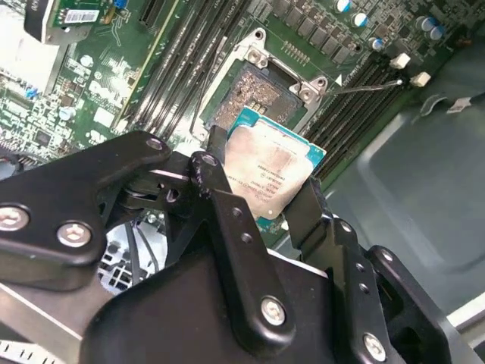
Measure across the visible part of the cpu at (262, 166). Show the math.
Real span ≈ 4.4 cm
Endpoints: (227, 141), (297, 192)
Span in the image = √((297 − 227)² + (192 − 141)²) = 87 px
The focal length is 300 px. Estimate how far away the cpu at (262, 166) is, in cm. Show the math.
Distance = focal length × real span / span in the image = 300 × 4.4 / 87 = 15.2 cm
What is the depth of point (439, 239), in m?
0.15
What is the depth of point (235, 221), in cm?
8.4
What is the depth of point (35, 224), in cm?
6.0
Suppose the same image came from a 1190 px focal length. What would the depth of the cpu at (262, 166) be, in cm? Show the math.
Distance = focal length × real span / span in the image = 1190 × 4.4 / 87 = 60.2 cm
